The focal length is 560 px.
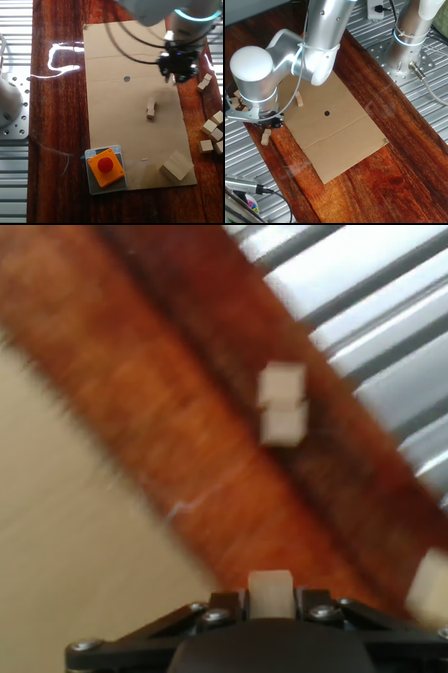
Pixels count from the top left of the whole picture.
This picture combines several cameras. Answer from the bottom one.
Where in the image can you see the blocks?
(282, 406)

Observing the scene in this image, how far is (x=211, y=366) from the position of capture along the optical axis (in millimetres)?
310

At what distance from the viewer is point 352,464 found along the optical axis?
0.31m

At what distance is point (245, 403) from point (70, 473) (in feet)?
0.33

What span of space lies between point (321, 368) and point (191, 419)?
0.08m

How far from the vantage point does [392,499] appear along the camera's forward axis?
1.004ft

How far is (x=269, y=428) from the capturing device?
0.960ft

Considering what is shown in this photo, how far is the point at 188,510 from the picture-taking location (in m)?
0.31

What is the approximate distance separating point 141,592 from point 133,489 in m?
0.06

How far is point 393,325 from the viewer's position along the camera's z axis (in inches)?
12.02

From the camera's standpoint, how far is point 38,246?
0.31m

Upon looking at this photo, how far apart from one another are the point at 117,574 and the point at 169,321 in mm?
139

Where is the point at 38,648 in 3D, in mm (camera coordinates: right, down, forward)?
(-97, 105, 310)

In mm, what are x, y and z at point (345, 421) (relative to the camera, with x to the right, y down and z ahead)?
(67, -16, 307)

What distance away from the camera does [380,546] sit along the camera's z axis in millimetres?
307
